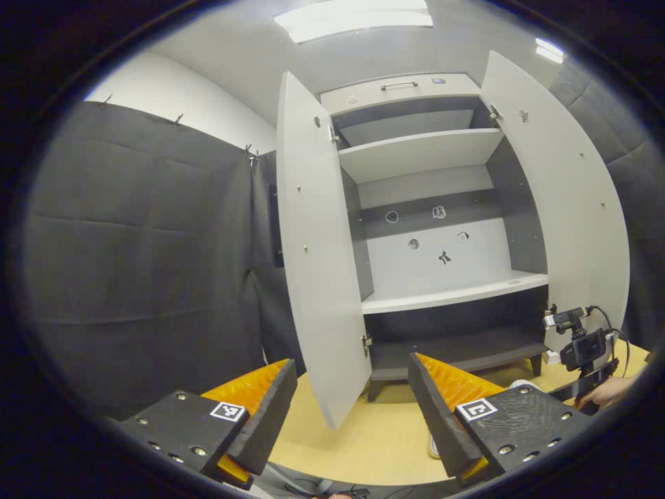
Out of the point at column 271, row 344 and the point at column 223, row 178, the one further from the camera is the point at column 223, row 178.
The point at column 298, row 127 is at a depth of 16 inches.
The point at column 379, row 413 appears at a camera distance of 16 inches.
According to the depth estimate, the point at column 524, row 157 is 15 inches from the camera.
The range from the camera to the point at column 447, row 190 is 30 inches.
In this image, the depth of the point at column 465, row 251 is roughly 28 inches.
